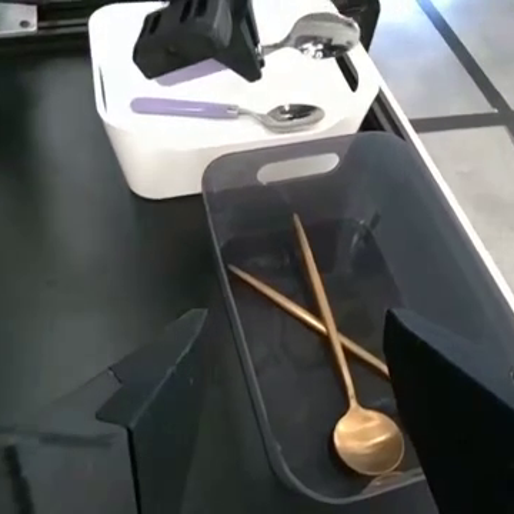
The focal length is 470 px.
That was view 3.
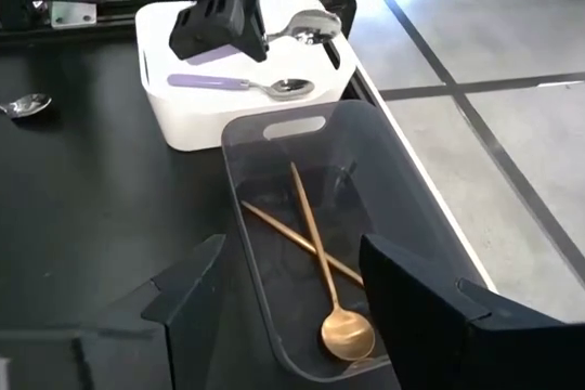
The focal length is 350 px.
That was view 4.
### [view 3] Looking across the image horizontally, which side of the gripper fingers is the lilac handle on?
left

